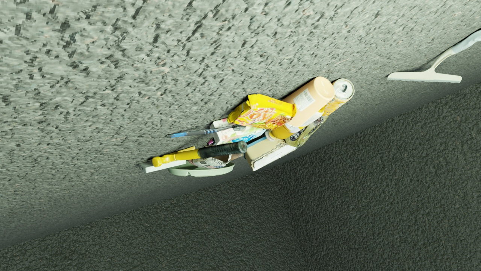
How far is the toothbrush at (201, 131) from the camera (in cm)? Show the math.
Opposite edges: (165, 136), (245, 126)
Actual size across the line of sight ≈ 18.7 cm
Size in the image = √((245 - 165)² + (136 - 126)²) = 81 px
Focal length ≈ 340 px
Depth = focal length · actual size / size in the image = 340 · 18.7 / 81 = 78.5 cm
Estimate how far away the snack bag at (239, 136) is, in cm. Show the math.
Opposite edges: (213, 136), (265, 130)
Actual size across the line of sight ≈ 16.0 cm
Size in the image = √((265 - 213)² + (136 - 130)²) = 52 px
Depth = focal length · actual size / size in the image = 340 · 16.0 / 52 = 104.6 cm
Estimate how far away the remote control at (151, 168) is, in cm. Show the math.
Opposite edges: (142, 169), (185, 160)
Actual size across the line of sight ≈ 13.2 cm
Size in the image = √((185 - 142)² + (169 - 160)²) = 44 px
Depth = focal length · actual size / size in the image = 340 · 13.2 / 44 = 102.0 cm
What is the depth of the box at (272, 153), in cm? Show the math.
Opposite edges: (252, 169), (296, 147)
Actual size across the line of sight ≈ 15.3 cm
Size in the image = √((296 - 252)² + (169 - 147)²) = 49 px
Depth = focal length · actual size / size in the image = 340 · 15.3 / 49 = 106.2 cm
